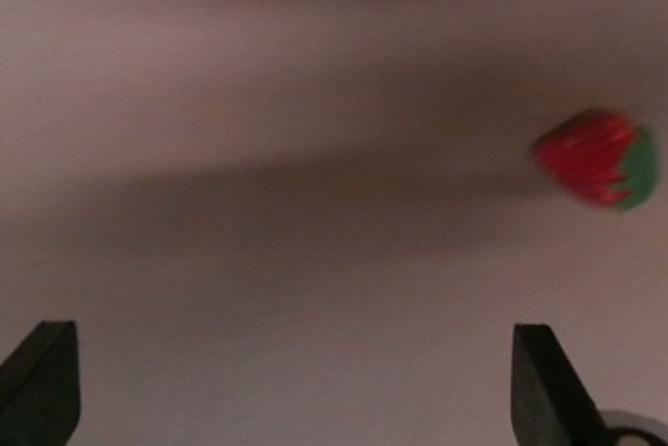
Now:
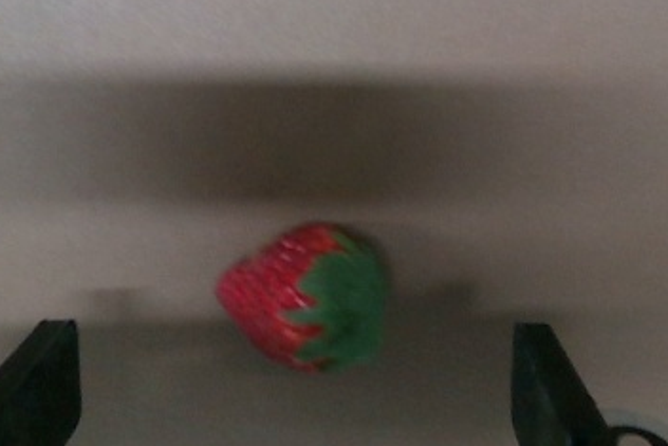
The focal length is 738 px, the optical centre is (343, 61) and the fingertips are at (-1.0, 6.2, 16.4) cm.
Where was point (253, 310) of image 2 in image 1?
[577, 176]
